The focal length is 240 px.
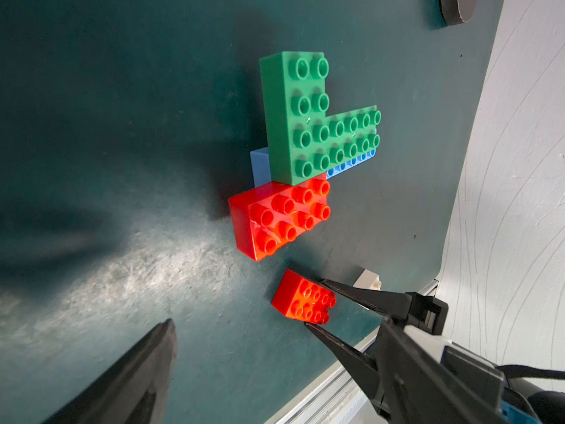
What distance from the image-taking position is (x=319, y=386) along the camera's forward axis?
0.969ft

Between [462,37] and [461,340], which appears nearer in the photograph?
[462,37]

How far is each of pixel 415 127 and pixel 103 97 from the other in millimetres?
347

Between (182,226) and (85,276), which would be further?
(182,226)

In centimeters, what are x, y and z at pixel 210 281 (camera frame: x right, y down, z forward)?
(-4.7, 4.2, 15.4)

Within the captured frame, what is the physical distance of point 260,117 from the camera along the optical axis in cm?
15.0

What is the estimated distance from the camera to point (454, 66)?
380 mm

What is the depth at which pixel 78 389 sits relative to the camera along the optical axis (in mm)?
115

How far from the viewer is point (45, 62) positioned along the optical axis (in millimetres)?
83

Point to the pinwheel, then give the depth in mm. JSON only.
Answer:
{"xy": [309, 139], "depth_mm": 129}

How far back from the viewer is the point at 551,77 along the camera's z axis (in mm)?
507

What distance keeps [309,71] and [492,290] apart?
2.354 ft

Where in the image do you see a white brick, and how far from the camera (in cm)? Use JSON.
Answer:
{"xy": [367, 279], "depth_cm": 30.1}

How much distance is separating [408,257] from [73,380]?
0.448 m

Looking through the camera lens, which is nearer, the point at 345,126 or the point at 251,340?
the point at 345,126

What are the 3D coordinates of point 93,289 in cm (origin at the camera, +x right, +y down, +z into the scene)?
(-8.9, 3.4, 11.0)

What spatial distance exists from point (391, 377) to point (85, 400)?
0.097 m

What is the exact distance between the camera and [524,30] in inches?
20.78

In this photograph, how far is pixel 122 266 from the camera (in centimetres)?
11.6
